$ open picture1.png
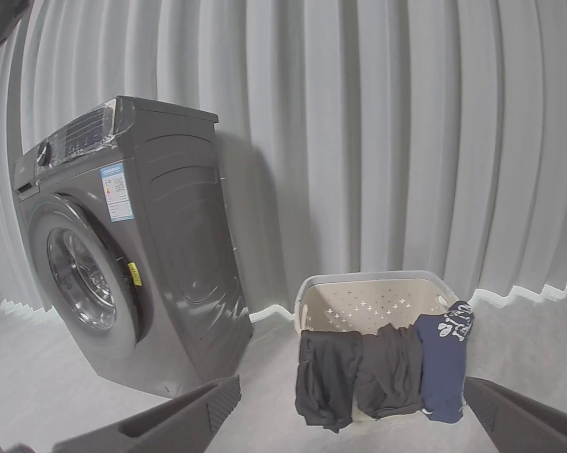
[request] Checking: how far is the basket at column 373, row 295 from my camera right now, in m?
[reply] 0.645
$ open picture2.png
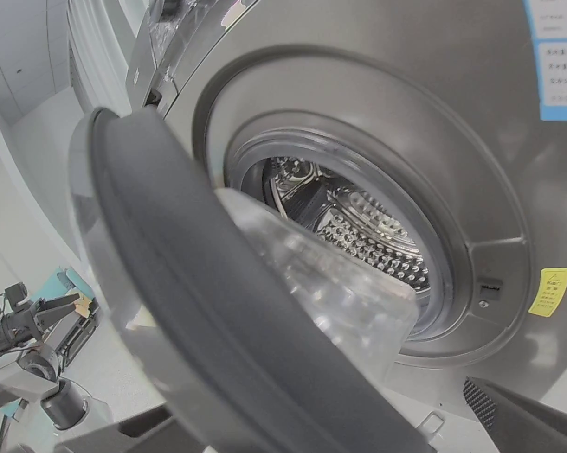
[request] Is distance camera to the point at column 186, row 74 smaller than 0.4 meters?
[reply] yes
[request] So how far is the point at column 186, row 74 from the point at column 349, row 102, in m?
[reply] 0.185
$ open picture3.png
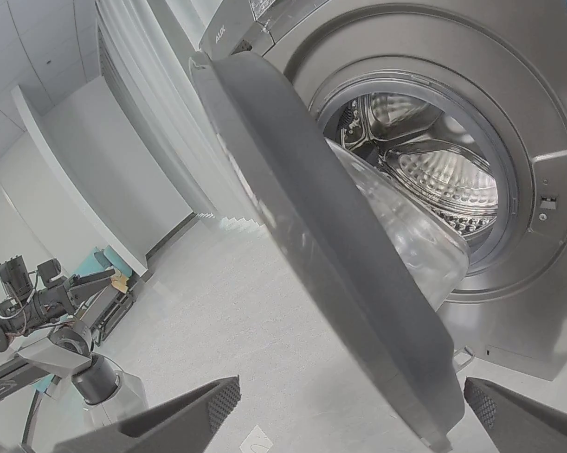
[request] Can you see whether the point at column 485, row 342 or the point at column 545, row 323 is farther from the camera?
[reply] point at column 485, row 342
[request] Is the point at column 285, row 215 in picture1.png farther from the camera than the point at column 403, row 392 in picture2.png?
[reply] yes
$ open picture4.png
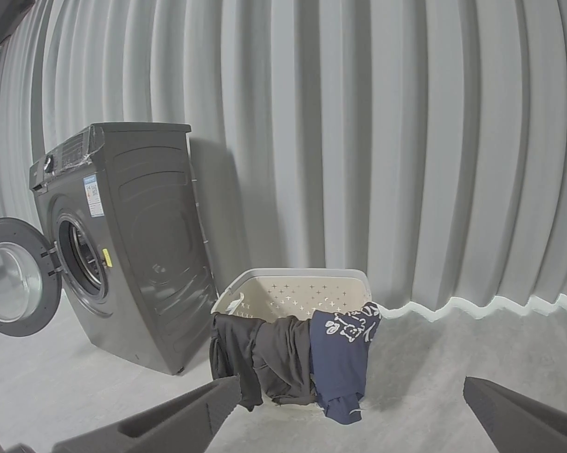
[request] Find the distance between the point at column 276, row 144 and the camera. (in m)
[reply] 1.012
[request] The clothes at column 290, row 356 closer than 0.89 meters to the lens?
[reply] yes
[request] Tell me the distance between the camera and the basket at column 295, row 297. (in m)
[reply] 0.747
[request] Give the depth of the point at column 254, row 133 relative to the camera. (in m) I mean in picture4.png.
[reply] 0.975
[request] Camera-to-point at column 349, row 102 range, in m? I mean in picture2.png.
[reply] 0.146
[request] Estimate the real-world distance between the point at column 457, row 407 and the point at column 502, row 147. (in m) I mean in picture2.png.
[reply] 0.494
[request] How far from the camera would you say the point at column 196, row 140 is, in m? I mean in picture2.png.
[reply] 0.316
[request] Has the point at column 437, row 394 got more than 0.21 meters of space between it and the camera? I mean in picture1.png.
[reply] yes
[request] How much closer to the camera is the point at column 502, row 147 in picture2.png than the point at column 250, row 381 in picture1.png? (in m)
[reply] 0.646
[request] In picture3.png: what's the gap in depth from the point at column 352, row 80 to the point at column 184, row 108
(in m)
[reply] 1.213
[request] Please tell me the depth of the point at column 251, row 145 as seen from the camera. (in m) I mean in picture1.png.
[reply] 0.958
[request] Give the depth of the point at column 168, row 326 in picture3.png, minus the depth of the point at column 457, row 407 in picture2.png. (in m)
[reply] 1.186
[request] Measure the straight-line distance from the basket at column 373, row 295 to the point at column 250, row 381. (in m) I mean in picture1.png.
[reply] 0.513
